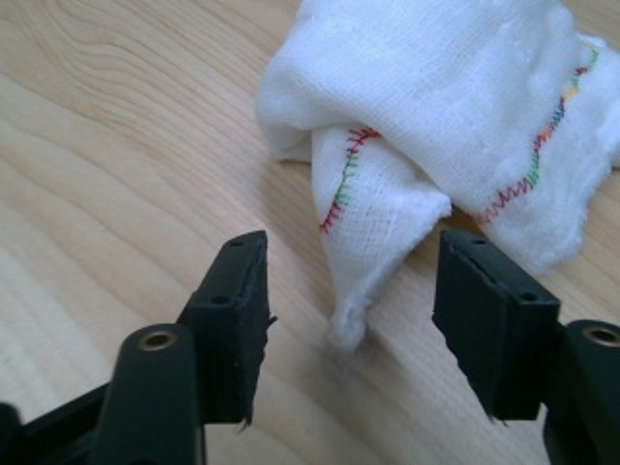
Please tell me the depth of the crumpled white cloth at (450, 117) as seen from the camera. (Unit: meters)
Depth: 0.09 m.
What's the distance from my viewpoint to the spot at pixel (388, 442), in meters?
Somewhere near 0.11 m.
Depth check: is the spot at pixel (353, 363) in front of the spot at pixel (214, 74) from the camera's point of view?
Yes
Would the spot at pixel (274, 31) be more than 0.5 m from the camera in this shot?
No
What depth would a depth sensor at the camera report for the spot at pixel (357, 185), in meters?
It's 0.10 m away.
Depth to the spot at pixel (576, 173), please. (Unit: meters)
Depth: 0.13 m.
